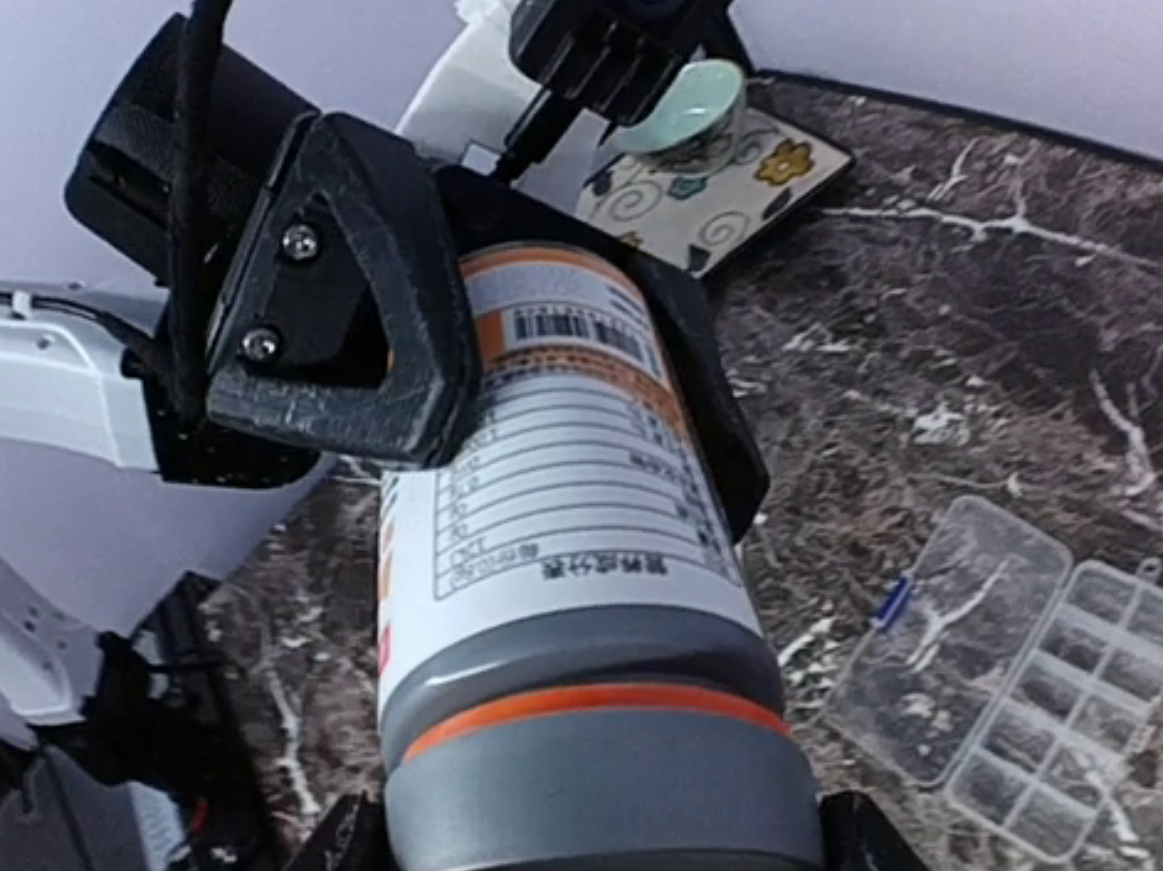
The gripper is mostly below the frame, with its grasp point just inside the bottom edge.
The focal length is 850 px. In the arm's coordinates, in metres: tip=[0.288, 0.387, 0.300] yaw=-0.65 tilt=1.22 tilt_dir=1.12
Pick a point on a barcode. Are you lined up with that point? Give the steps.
Barcode: pixel (532, 324)
Where the gripper would land if lowered straight down: (601, 840)
Offset right in the picture ≈ 0.000 m
Offset up in the picture ≈ 0.071 m
Picture right, in the arm's axes = (cos(yaw), sin(yaw)) = (cos(-0.65), sin(-0.65)) = (0.796, -0.605)
Picture up, in the arm's axes = (-sin(yaw), cos(yaw)) = (0.605, 0.796)
Move = offset right × picture right + offset up × picture up = 0.000 × (0.796, -0.605) + 0.071 × (0.605, 0.796) = (0.043, 0.057) m
Goal = tip + move = (0.288, 0.387) + (0.043, 0.057) = (0.331, 0.444) m
Distance to move = √(0.043² + 0.057²) = 0.071 m
Lined up (within 0.02 m)? 0.071 ≥ 0.02, so no
